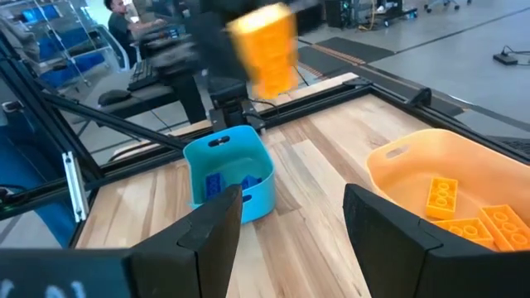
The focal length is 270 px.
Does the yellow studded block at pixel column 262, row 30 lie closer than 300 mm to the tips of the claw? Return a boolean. True
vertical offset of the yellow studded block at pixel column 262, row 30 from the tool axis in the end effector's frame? Up: 70 mm
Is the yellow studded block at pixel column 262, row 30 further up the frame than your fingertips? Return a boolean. True
